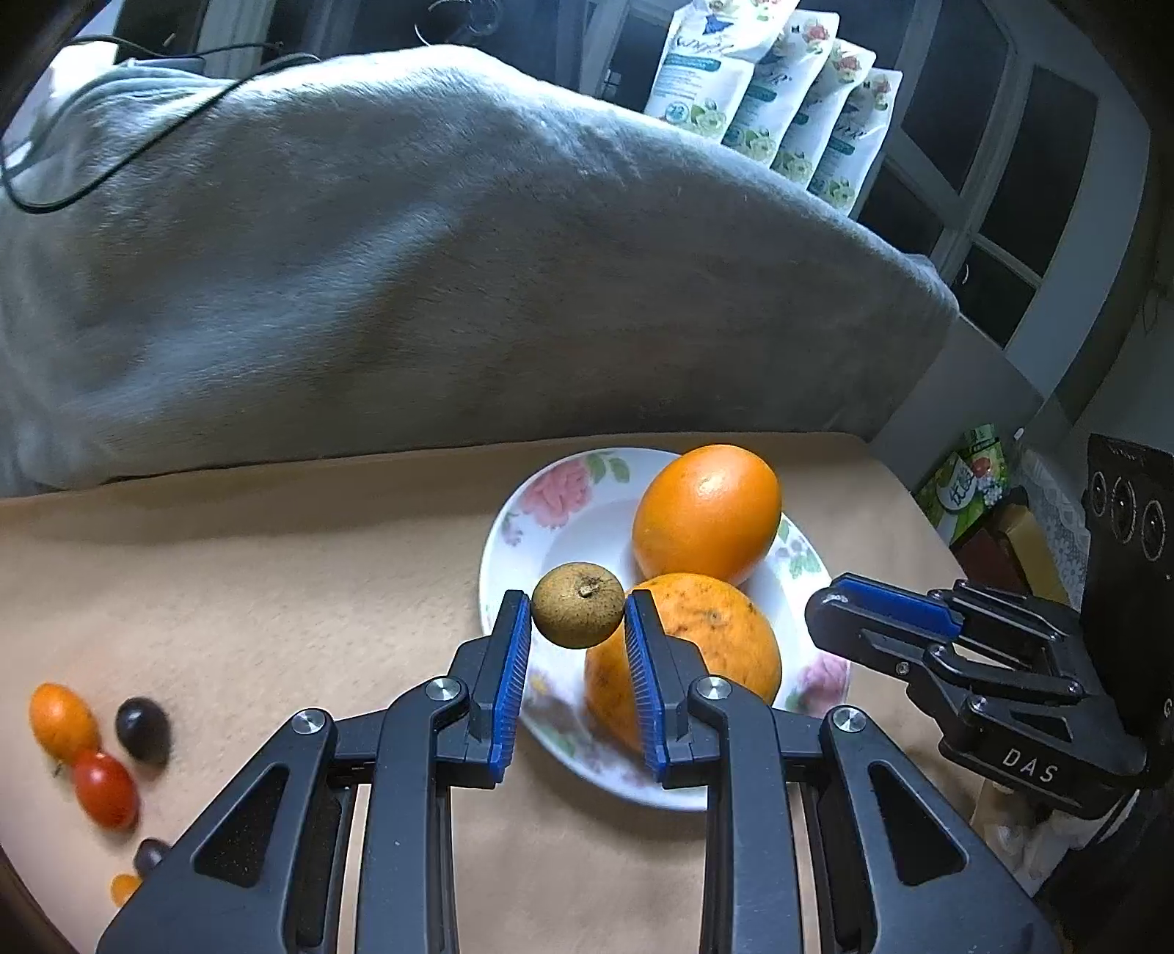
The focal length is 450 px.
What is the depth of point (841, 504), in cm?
30.6
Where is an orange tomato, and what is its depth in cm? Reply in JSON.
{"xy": [706, 514], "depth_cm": 17.8}
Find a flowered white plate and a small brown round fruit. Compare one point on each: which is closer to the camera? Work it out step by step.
Flowered white plate: pixel (577, 508), depth: about 21.7 cm
Small brown round fruit: pixel (577, 607), depth: about 11.4 cm
Comparison: 11.4 < 21.7
Closer: small brown round fruit
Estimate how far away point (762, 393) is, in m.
0.285
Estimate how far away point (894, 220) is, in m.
1.035
